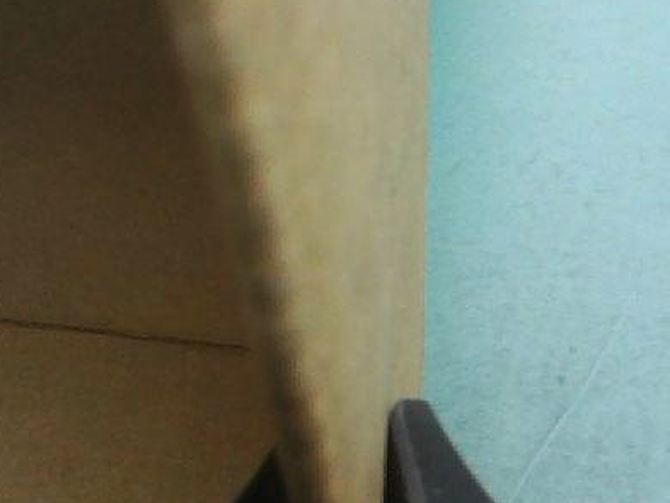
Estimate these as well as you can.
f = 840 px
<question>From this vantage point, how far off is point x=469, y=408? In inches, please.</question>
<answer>8.8</answer>
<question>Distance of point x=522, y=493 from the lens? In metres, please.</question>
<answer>0.209</answer>
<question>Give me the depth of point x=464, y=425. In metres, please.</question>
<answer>0.220</answer>
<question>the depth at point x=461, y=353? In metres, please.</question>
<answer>0.231</answer>
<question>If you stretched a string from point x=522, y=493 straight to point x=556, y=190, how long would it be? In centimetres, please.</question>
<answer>9.4</answer>
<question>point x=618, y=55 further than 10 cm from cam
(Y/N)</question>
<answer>Y</answer>
